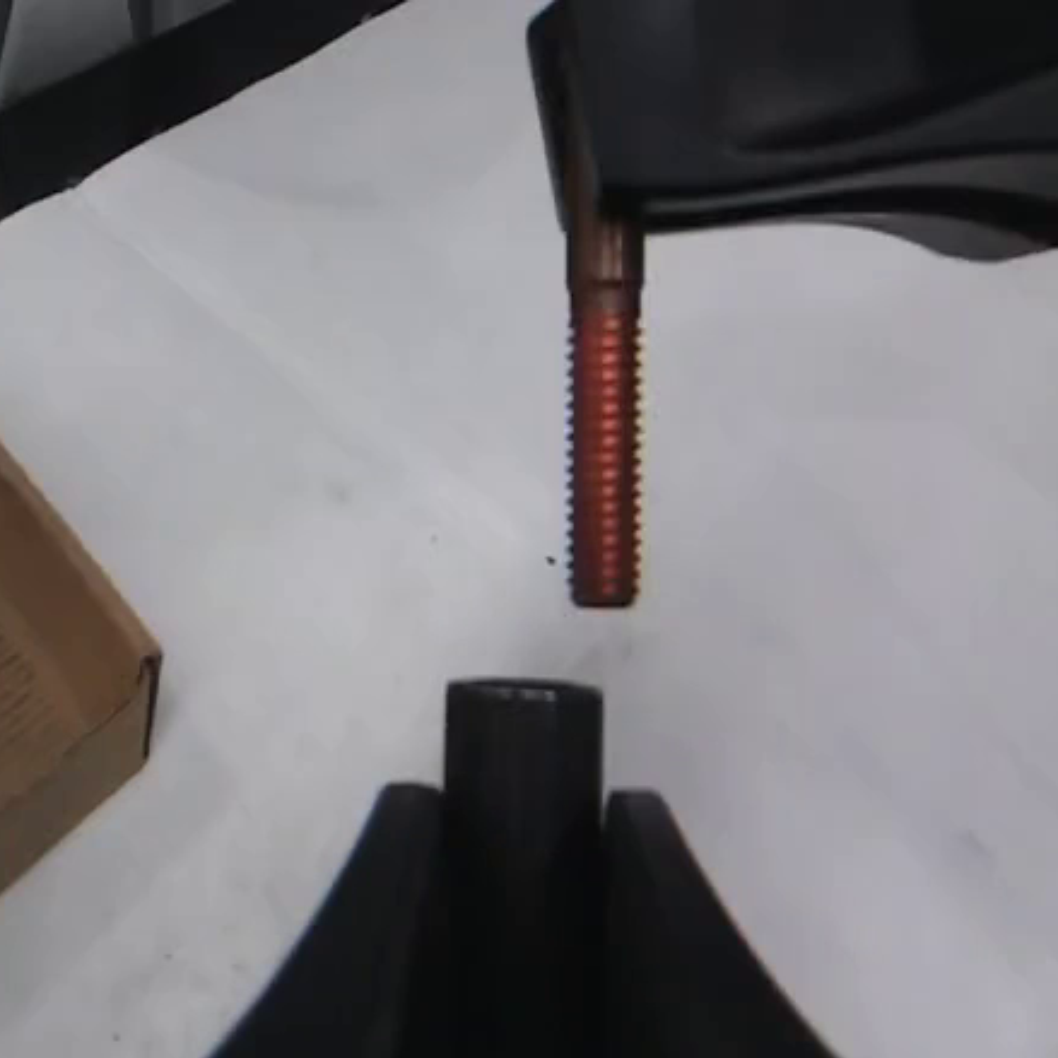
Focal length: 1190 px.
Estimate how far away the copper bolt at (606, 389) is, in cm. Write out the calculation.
True size ≈ 4.0 cm
Opposite edges: (606, 218), (606, 606)
Size in pixels = 606 − 218 = 388 px
Distance = focal length × true size / size in pixels = 1190 × 4.0 / 388 = 12.3 cm
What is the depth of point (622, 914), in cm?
10.0
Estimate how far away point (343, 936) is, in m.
0.090
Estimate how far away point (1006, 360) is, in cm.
48.5
